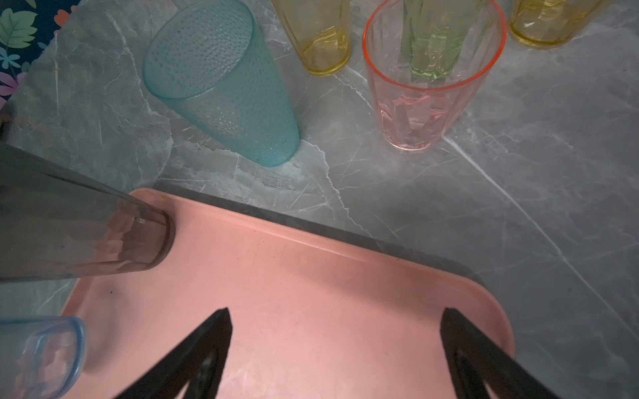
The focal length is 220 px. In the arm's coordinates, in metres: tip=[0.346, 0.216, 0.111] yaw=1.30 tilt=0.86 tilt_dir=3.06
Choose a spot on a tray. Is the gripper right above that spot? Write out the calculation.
Tray: pixel (335, 309)
Spot straight below the gripper: (356, 304)
Offset right in the image ≈ -0.017 m
Offset up in the image ≈ -0.004 m
Image right, in the arm's axes = (cos(yaw), sin(yaw)) = (cos(1.30), sin(1.30)) = (0.267, 0.964)
Image up, in the arm's axes = (-sin(yaw), cos(yaw)) = (-0.964, 0.267)
Move = offset right * image right + offset up * image up = -0.017 * (0.267, 0.964) + (-0.004) * (-0.964, 0.267) = (-0.001, -0.017) m
Target = tip + move = (0.346, 0.216) + (-0.001, -0.017) = (0.345, 0.199) m
Distance to move = sqrt((-0.001)^2 + (-0.017)^2) = 0.017 m
Lined up (within 0.02 m)? 0.017 < 0.02, so yes
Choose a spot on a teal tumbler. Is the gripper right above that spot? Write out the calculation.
Teal tumbler: pixel (205, 63)
Spot straight below the gripper: (356, 304)
Offset right in the image ≈ -0.101 m
Offset up in the image ≈ 0.167 m
Image right, in the arm's axes = (cos(yaw), sin(yaw)) = (cos(1.30), sin(1.30)) = (0.267, 0.964)
Image up, in the arm's axes = (-sin(yaw), cos(yaw)) = (-0.964, 0.267)
Move = offset right * image right + offset up * image up = -0.101 * (0.267, 0.964) + 0.167 * (-0.964, 0.267) = (-0.188, -0.053) m
Target = tip + move = (0.346, 0.216) + (-0.188, -0.053) = (0.158, 0.163) m
Distance to move = sqrt((-0.188)^2 + (-0.053)^2) = 0.195 m
Lined up (within 0.02 m)? 0.195 >= 0.02, so no
